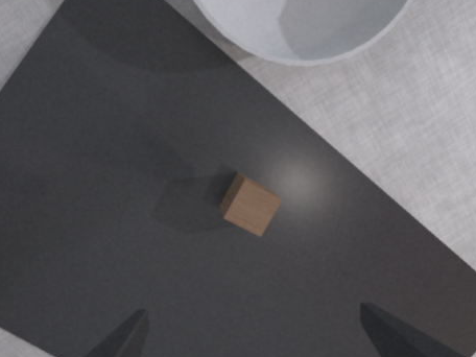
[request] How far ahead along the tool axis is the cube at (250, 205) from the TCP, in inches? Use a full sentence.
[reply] In the pointing direction, the distance still to close between the jaws and the cube at (250, 205) is 4.0 inches.
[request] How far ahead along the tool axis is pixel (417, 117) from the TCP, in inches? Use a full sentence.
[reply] In the pointing direction, the distance still to close between the jaws and pixel (417, 117) is 5.6 inches.
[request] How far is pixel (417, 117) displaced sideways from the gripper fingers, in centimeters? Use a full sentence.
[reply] Laterally, pixel (417, 117) lies away from the gripper tips by 13.7 centimeters to the right.
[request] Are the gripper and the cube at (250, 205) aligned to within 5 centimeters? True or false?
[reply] true
